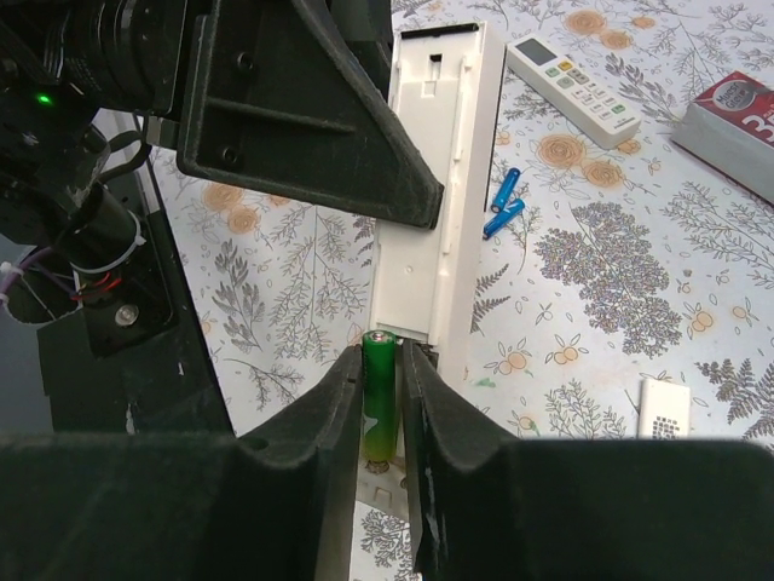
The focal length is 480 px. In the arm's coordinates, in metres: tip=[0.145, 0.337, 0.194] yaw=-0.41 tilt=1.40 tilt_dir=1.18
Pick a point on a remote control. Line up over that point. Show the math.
Remote control: pixel (417, 272)
Going straight down, the gripper lands at: (383, 356)
Offset right in the image ≈ 0.013 m
Offset up in the image ≈ 0.018 m
Image right, in the arm's axes = (cos(yaw), sin(yaw)) = (cos(-0.41), sin(-0.41)) = (0.917, -0.399)
Image up, in the arm's axes = (-sin(yaw), cos(yaw)) = (0.399, 0.917)
Move = offset right * image right + offset up * image up = 0.013 * (0.917, -0.399) + 0.018 * (0.399, 0.917) = (0.019, 0.011) m
Goal = tip + move = (0.145, 0.337) + (0.019, 0.011) = (0.164, 0.348) m
Length of the move = sqrt(0.019^2 + 0.011^2) = 0.022 m
Already lined up (within 0.02 m)? 0.022 >= 0.02, so no
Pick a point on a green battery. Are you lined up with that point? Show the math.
Green battery: pixel (377, 406)
Going straight down, the gripper lands at: (383, 356)
Offset right in the image ≈ -0.002 m
Offset up in the image ≈ -0.014 m
Image right, in the arm's axes = (cos(yaw), sin(yaw)) = (cos(-0.41), sin(-0.41)) = (0.917, -0.399)
Image up, in the arm's axes = (-sin(yaw), cos(yaw)) = (0.399, 0.917)
Move = offset right * image right + offset up * image up = -0.002 * (0.917, -0.399) + (-0.014) * (0.399, 0.917) = (-0.007, -0.012) m
Goal = tip + move = (0.145, 0.337) + (-0.007, -0.012) = (0.138, 0.325) m
Length of the move = sqrt((-0.007)^2 + (-0.012)^2) = 0.014 m
Lined up (within 0.02 m)? 0.014 < 0.02, so yes
